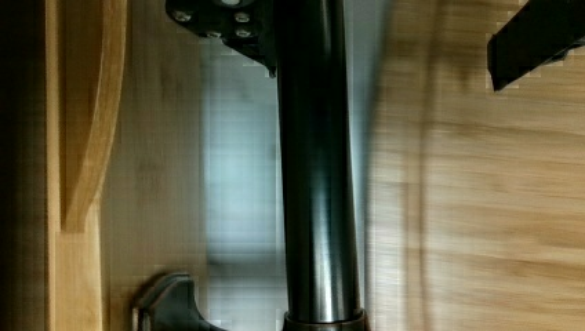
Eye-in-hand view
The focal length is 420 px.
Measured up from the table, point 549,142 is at 0.0cm.
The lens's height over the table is 19.6cm.
